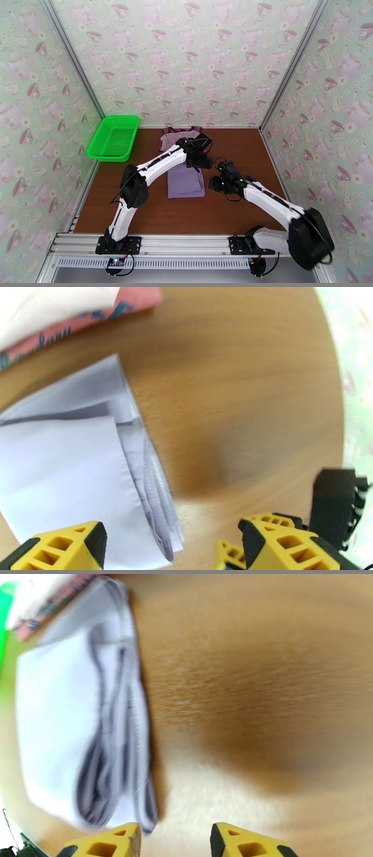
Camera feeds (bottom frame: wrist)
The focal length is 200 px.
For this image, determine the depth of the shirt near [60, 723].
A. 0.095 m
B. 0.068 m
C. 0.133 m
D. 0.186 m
D
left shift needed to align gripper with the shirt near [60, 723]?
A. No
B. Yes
B
